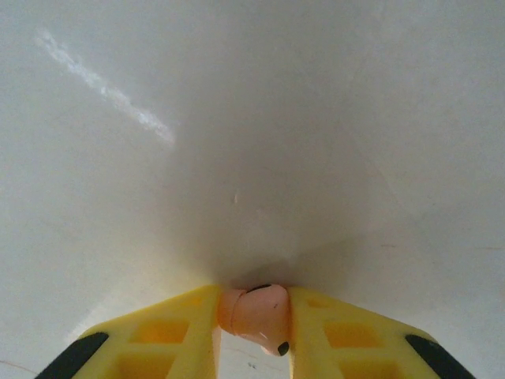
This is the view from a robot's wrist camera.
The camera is 6.1 centimetres above the work surface.
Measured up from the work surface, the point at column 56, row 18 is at 0.0 centimetres.
